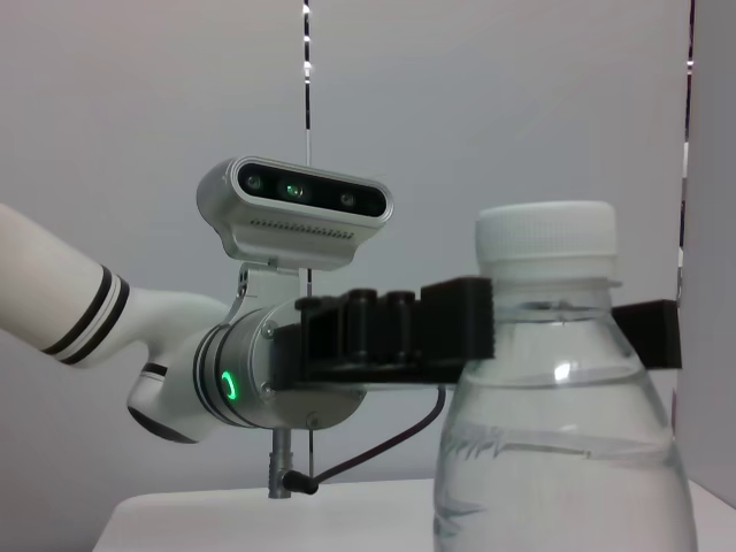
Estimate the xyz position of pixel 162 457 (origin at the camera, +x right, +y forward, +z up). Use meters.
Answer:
(-0.219, 0.720, -0.184)

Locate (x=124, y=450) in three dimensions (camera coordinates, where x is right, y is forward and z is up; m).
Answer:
(-0.255, 0.714, -0.176)

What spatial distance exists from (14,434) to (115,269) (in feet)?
0.627

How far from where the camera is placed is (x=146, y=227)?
0.697m

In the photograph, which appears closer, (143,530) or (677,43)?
(143,530)

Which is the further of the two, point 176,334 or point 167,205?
point 167,205

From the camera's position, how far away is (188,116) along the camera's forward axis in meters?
0.690

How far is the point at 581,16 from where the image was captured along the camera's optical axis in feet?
2.372

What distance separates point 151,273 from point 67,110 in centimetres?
17.3

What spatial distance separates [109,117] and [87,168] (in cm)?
5.4

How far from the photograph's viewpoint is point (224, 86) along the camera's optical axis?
69.1 cm

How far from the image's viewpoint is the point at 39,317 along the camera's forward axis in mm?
349

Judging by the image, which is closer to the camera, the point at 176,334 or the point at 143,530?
the point at 176,334

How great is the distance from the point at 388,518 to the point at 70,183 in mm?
443

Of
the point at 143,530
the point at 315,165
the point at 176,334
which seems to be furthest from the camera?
the point at 315,165

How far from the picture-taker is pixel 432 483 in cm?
74.4

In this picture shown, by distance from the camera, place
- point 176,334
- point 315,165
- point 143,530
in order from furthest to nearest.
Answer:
point 315,165 → point 143,530 → point 176,334

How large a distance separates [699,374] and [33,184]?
27.47 inches

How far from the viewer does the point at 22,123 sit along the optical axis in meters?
0.671

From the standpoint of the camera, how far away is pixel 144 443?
0.716 m

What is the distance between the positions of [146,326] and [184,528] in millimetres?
323

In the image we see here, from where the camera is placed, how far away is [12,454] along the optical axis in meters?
0.699

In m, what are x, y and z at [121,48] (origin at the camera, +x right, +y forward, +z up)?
(-0.244, 0.676, 0.220)
